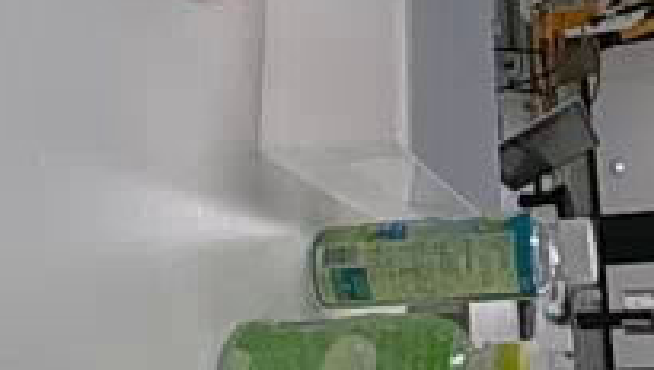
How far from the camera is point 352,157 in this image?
403mm

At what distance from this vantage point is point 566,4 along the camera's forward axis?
5433 mm

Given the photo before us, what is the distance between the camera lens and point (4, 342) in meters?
0.252

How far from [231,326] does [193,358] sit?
1.35 inches

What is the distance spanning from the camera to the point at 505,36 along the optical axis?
4911mm

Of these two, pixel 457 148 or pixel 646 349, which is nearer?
pixel 457 148

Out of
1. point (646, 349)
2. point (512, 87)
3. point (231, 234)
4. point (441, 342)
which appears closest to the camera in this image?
point (441, 342)

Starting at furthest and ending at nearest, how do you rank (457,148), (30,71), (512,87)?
1. (512,87)
2. (457,148)
3. (30,71)

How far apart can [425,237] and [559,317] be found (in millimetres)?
1578

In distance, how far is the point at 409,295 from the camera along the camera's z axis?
0.427m

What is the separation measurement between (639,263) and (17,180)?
7.479m

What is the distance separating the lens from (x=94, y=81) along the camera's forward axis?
299mm

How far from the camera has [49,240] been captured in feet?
0.893

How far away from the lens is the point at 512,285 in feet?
1.309

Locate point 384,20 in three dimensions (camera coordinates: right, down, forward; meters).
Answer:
(0.033, -0.093, 0.388)

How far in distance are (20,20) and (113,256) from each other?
0.098m

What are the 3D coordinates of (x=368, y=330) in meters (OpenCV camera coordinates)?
(0.021, 0.069, 0.333)

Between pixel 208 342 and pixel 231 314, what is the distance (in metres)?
0.024

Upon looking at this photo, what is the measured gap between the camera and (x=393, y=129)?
1.218 feet

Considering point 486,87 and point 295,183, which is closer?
point 295,183

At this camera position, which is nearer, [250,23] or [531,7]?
[250,23]

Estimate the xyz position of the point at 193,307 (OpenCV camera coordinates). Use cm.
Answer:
(-6.2, 5.8, 34.2)

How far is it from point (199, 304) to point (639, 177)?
7301 millimetres
